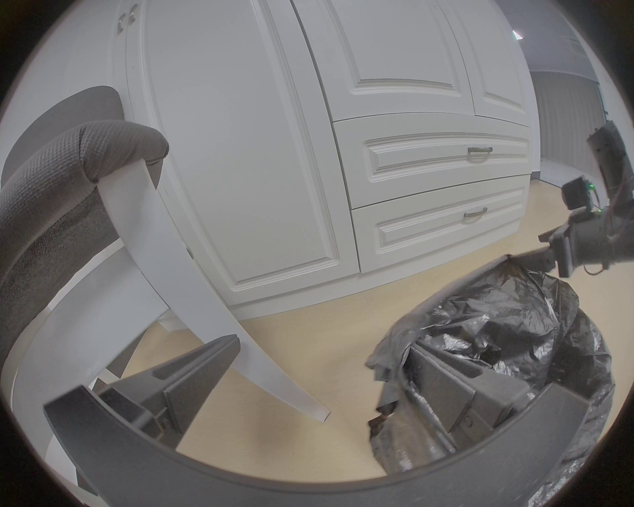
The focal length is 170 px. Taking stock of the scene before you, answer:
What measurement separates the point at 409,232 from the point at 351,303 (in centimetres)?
25.3

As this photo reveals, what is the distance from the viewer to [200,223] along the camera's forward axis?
339 mm

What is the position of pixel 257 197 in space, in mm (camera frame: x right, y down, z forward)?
(-121, -115, 330)

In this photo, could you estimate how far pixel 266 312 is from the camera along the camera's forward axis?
0.507 metres

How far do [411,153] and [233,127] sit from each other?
1.194 ft

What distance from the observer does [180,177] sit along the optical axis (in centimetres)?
28.3

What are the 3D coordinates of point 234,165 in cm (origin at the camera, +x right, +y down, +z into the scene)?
(-16.0, -17.2, 29.3)

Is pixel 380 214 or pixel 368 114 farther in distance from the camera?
pixel 380 214

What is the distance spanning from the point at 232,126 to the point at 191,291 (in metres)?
0.327

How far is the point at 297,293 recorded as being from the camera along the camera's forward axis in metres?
0.475

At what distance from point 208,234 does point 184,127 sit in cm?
23.8

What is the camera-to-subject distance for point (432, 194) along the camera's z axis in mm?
359

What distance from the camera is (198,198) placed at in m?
0.313

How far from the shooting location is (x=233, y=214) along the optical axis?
34.1 centimetres

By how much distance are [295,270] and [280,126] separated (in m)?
0.324

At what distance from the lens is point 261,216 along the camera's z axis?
0.351 meters

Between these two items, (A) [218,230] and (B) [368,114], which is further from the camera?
(A) [218,230]

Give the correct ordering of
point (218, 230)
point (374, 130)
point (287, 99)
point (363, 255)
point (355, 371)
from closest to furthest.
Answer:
point (287, 99), point (374, 130), point (355, 371), point (218, 230), point (363, 255)

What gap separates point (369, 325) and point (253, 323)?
0.350 m

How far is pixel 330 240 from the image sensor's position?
39.7 cm

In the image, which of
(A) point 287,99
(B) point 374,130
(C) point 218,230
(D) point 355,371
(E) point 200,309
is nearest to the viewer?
(E) point 200,309

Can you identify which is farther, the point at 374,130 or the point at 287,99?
the point at 374,130

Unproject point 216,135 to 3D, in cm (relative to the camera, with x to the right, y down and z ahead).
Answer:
(-19.1, -22.7, 25.8)
